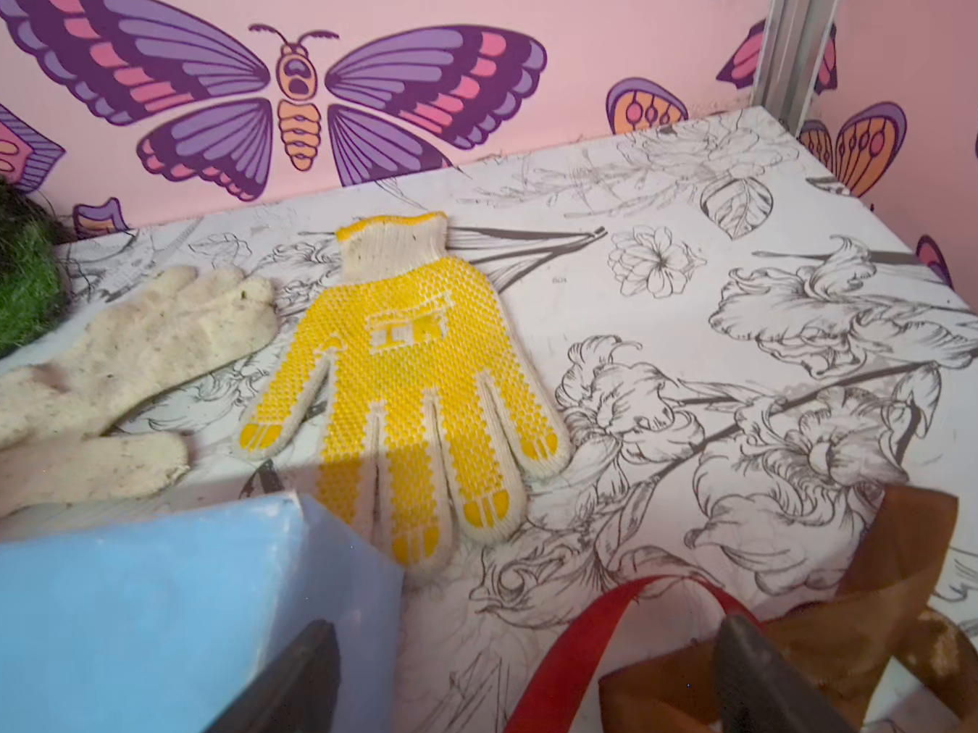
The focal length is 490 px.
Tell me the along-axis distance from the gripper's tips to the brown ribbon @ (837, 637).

0.040 m

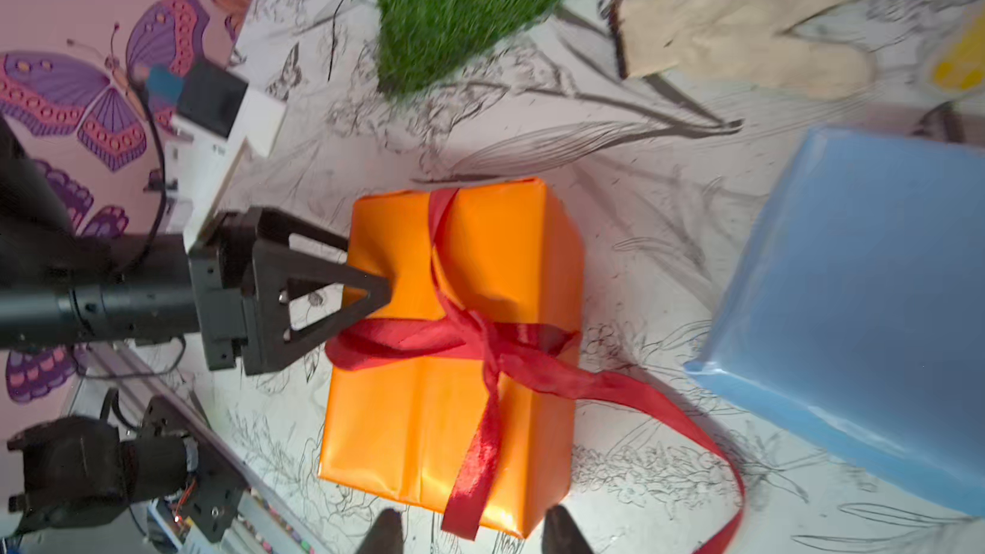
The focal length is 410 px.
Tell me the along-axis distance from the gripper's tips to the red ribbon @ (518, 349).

0.115 m

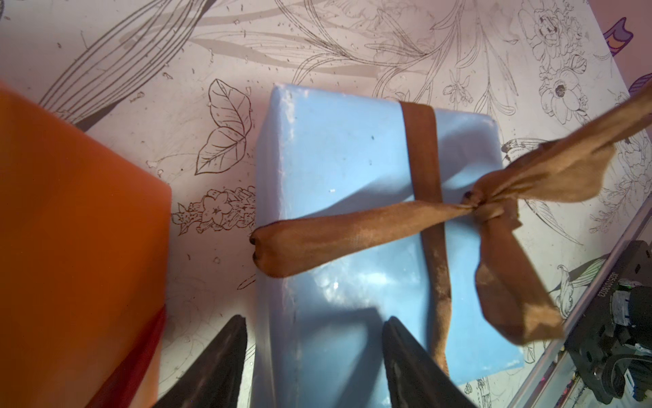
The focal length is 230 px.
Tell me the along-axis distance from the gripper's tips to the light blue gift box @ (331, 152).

0.033 m

